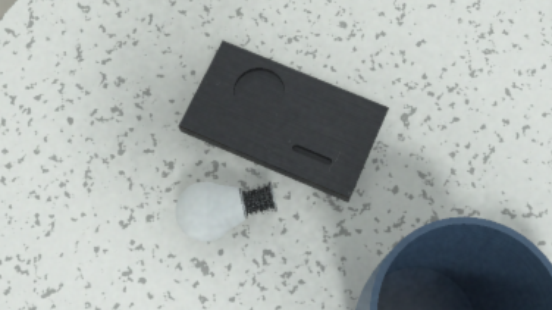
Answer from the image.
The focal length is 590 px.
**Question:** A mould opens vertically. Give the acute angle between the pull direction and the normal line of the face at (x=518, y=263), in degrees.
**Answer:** ~89 deg.

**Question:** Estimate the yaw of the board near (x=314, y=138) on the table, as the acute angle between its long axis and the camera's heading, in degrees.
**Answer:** ~64 deg.

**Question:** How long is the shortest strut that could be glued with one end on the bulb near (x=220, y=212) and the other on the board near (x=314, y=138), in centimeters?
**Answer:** ~1.2 centimetres.

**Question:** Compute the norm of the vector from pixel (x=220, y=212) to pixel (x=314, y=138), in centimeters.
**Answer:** ~6.8 centimetres.

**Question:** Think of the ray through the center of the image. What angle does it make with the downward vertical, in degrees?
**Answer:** ~19 deg.

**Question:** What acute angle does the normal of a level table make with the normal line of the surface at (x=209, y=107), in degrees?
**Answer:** ~0 deg.

